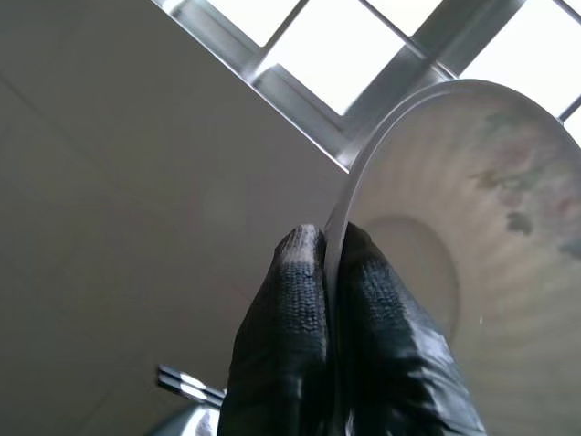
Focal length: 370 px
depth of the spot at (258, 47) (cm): 58
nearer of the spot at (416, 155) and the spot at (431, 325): spot at (431, 325)
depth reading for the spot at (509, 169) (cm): 14
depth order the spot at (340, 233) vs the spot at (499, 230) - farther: spot at (499, 230)
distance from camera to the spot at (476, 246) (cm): 16
